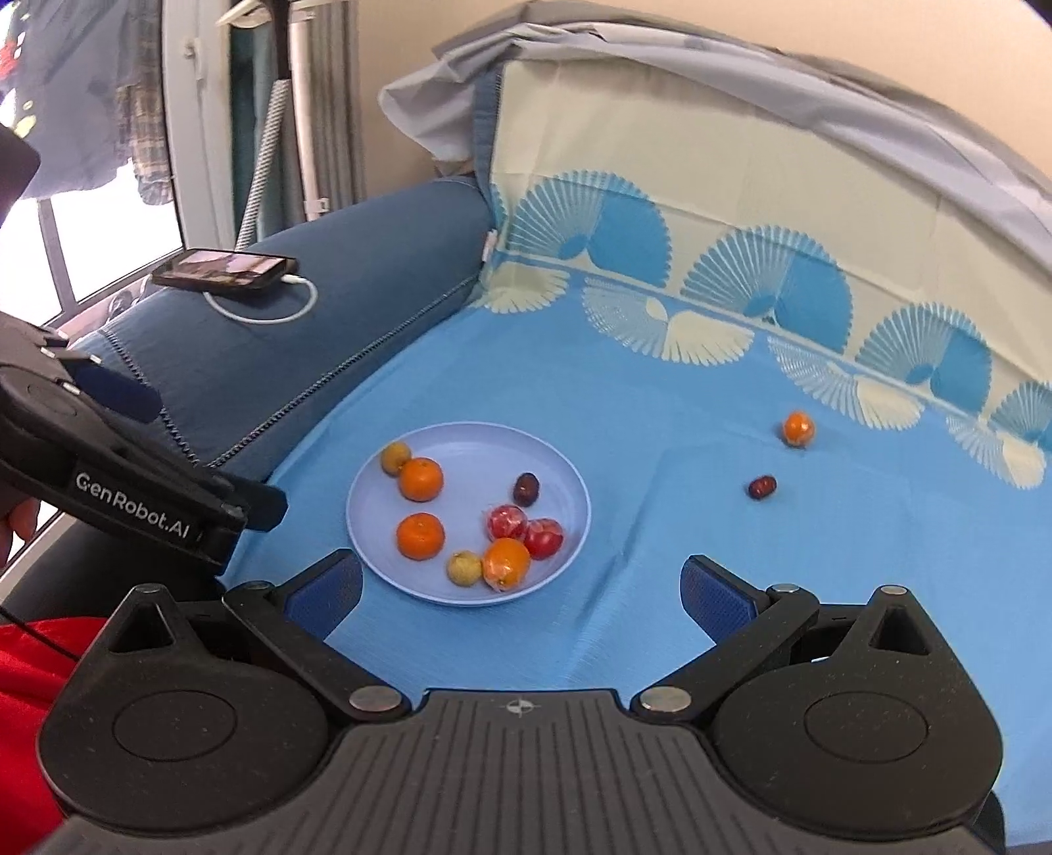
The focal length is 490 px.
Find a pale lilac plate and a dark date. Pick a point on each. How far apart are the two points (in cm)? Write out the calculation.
Pale lilac plate: pixel (559, 467), depth: about 43.7 cm
Dark date: pixel (761, 487), depth: about 43.6 cm
Difference in the image plane: about 19.8 cm
Depth difference = 43.7 - 43.6 = 0.1 cm
Total distance = sqrt(difference in the image plane^2 + depth difference^2) = sqrt(19.8^2 + 0.1^2) = 19.8 cm
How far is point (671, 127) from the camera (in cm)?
59.5
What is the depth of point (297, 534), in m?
0.376
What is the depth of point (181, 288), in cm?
38.0
